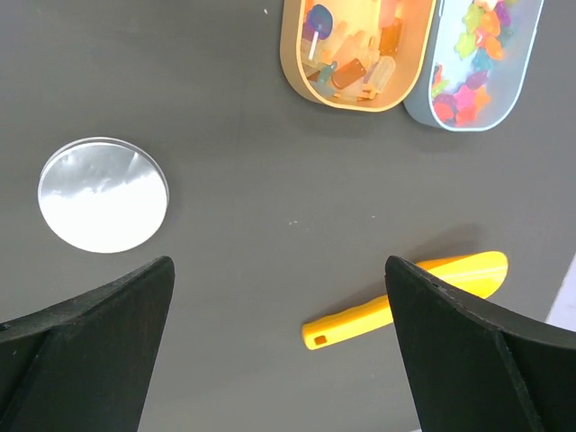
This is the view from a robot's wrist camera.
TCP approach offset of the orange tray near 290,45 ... 162 mm
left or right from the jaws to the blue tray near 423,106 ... right
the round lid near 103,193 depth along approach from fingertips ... 91 mm
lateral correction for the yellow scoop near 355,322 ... right
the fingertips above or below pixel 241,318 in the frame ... above
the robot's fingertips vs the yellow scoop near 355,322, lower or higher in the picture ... higher
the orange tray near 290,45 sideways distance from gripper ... 6 mm to the right
